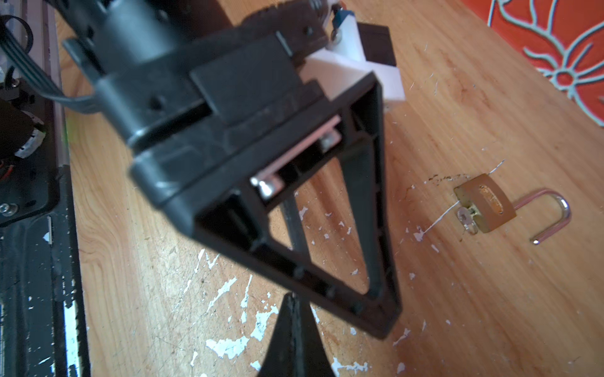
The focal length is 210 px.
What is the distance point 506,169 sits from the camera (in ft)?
0.948

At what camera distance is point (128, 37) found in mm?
67

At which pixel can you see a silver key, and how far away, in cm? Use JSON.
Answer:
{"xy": [466, 219], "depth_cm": 25.3}

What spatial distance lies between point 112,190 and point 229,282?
0.175 m

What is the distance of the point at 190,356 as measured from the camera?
19.6 centimetres

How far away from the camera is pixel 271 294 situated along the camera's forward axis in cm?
21.8

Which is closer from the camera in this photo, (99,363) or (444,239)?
(99,363)

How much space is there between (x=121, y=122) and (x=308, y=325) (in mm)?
77

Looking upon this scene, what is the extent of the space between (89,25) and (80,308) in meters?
0.259

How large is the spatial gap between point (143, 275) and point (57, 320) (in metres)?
0.081

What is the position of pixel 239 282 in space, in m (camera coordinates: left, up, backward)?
(0.057, -0.098, -0.221)

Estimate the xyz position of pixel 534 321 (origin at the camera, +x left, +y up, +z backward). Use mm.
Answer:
(-252, -138, -222)

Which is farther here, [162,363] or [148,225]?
[148,225]

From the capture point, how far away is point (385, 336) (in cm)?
7.6

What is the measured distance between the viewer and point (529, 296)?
231 millimetres

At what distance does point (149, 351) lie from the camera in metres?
0.195

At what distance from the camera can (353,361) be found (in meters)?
0.201

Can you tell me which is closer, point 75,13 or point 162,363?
point 75,13
